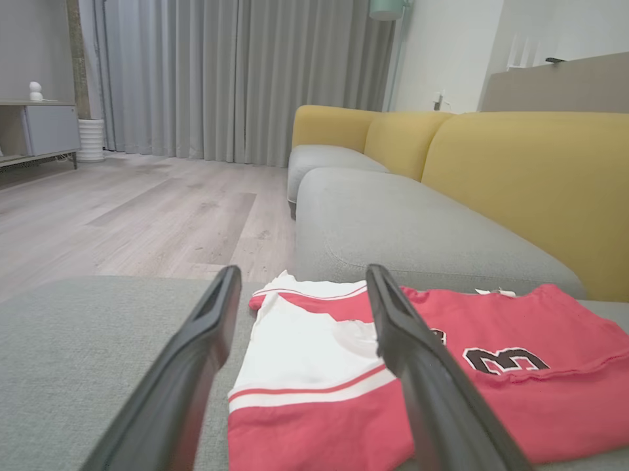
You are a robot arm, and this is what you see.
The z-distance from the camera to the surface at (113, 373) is 23 cm.
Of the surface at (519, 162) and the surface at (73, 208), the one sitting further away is the surface at (73, 208).
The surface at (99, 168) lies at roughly 257 cm from the camera.
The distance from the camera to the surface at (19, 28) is 209 cm.
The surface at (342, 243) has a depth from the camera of 66 cm.
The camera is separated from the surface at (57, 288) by 36 cm.
